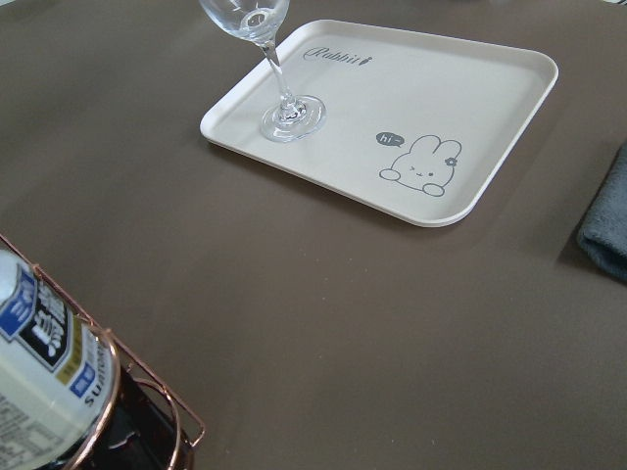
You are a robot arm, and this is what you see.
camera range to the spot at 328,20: 21.8 in.
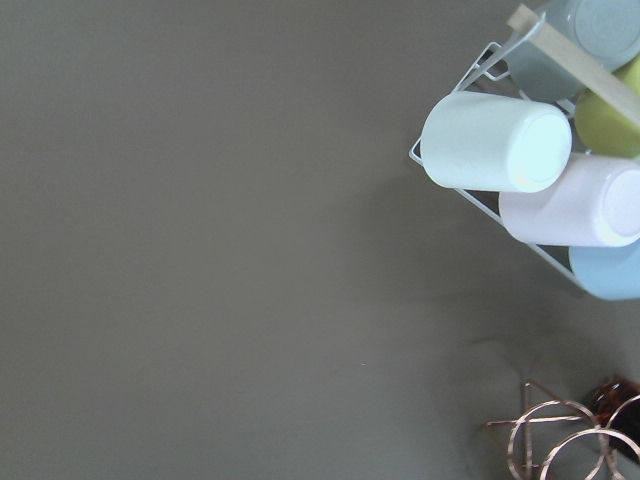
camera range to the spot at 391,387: 18.4 in.
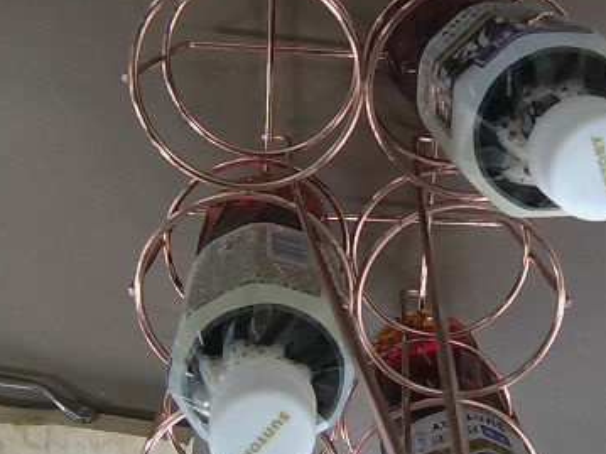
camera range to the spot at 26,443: 19.9 in.
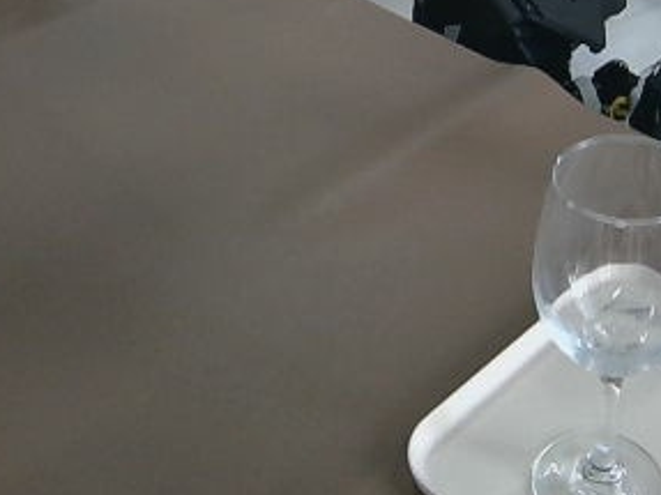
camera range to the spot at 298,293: 27.6 in.
